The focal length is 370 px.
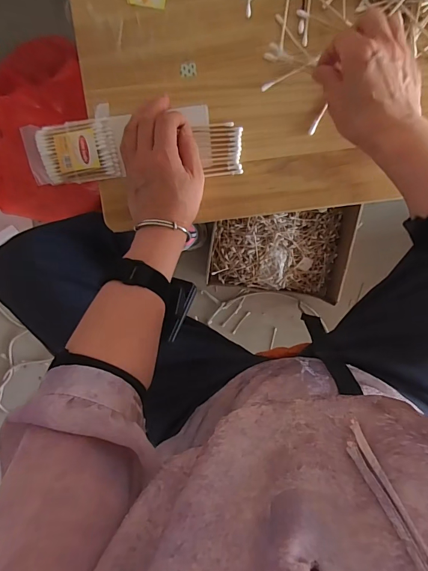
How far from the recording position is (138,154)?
1.220 ft

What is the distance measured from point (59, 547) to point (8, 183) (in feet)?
2.585

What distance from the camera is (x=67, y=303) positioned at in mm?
518

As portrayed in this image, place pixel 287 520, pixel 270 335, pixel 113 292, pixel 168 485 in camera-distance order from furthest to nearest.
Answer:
1. pixel 270 335
2. pixel 113 292
3. pixel 168 485
4. pixel 287 520

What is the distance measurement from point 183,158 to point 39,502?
0.319m

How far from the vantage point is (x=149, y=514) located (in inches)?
9.07

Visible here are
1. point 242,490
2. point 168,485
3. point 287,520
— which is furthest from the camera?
point 168,485

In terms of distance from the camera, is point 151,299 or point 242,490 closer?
point 242,490

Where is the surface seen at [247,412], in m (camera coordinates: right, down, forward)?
(0.024, 0.090, 0.264)

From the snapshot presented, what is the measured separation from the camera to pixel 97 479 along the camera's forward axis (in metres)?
0.241

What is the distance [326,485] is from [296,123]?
1.140ft

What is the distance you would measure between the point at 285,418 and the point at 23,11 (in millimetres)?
1083

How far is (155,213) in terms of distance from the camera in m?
0.385

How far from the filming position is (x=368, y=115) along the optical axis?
315mm

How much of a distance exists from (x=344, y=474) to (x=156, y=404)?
28.5 cm

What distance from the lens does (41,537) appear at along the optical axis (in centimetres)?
20.3

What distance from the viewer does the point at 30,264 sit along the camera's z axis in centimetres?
51.1

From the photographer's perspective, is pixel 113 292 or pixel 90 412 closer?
pixel 90 412

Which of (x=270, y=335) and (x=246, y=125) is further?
(x=270, y=335)

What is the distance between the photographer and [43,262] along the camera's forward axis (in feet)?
1.682

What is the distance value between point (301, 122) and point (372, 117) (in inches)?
3.96

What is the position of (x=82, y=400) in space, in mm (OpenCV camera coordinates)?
(-96, 83, 269)

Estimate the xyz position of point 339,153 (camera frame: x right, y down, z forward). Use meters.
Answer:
(0.136, -0.142, 0.400)
